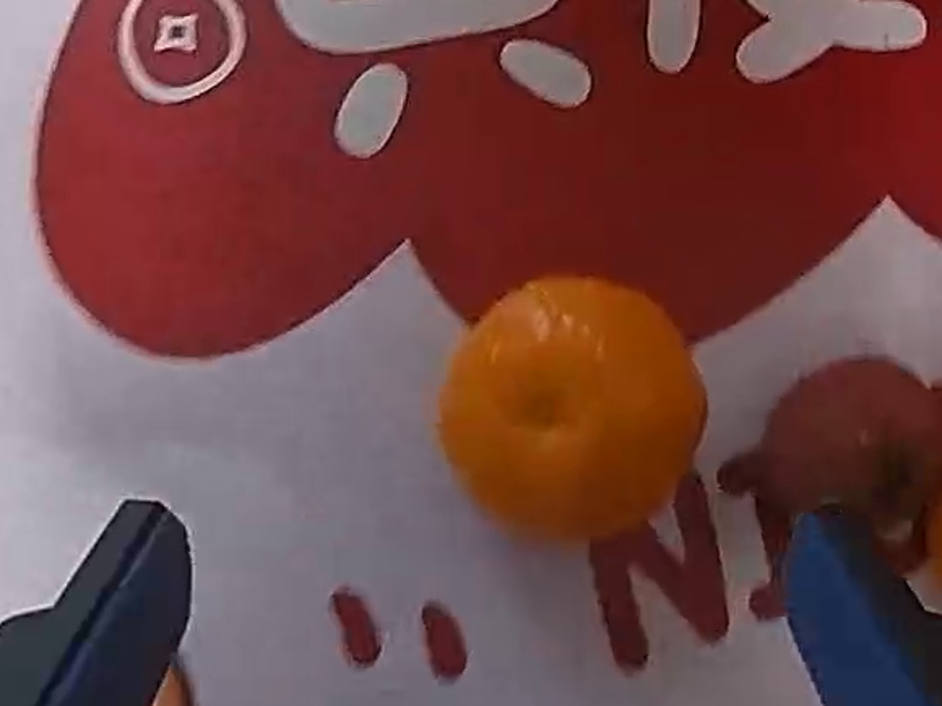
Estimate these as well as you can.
Measured across, the loose tangerine near (574, 404) comes to 40 millimetres.
The estimated depth of the loose tangerine near (574, 404) from the camera is 140 millimetres.
